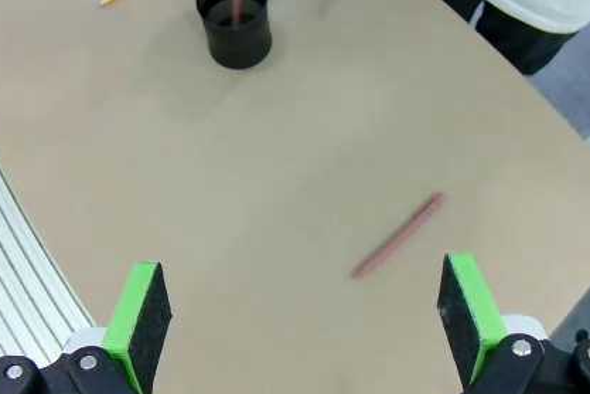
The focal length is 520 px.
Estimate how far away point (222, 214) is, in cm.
57.5
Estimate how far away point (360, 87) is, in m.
0.63
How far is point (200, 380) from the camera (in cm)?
50.7
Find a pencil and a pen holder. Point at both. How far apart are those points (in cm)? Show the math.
Pencil: pixel (439, 197), depth ≈ 57.4 cm
Pen holder: pixel (241, 47), depth ≈ 59.6 cm
Difference across the image ≈ 28.8 cm
Depth difference = 59.6 − 57.4 = 2.2 cm
Straight-line distance = √(difference across the image² + depth difference²) = √(28.8² + 2.2²) = 28.9 cm
